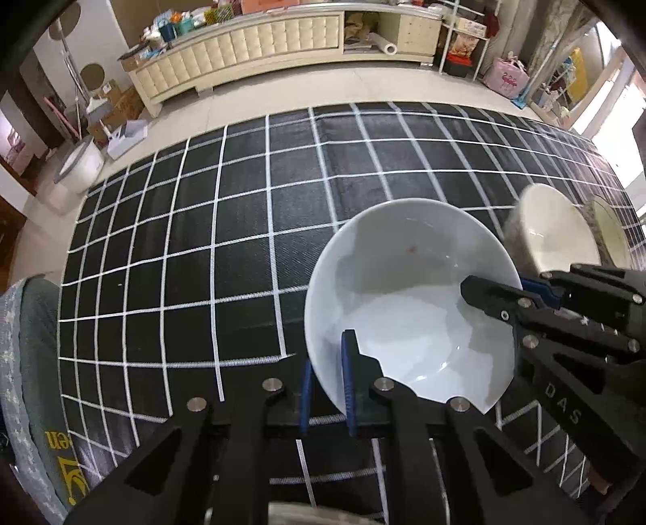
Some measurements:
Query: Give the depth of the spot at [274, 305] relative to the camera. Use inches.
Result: About 6.7 in from the camera.
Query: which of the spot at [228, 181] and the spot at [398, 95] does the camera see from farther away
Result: The spot at [398, 95] is more distant.
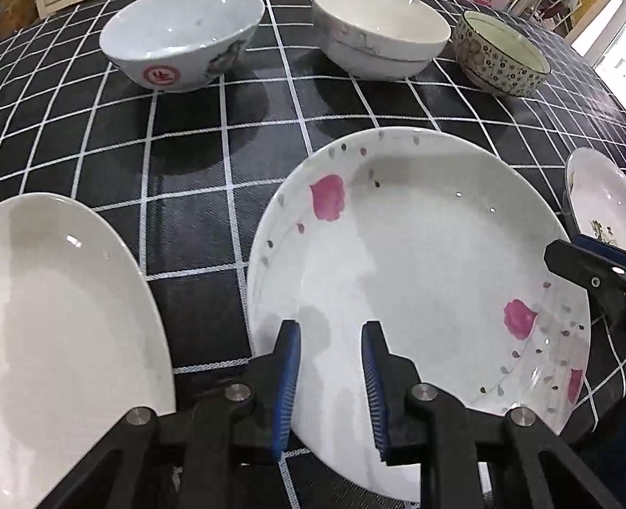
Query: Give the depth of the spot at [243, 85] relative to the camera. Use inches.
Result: About 8.3 in from the camera.
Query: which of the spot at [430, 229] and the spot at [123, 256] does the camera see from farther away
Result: The spot at [430, 229] is more distant.
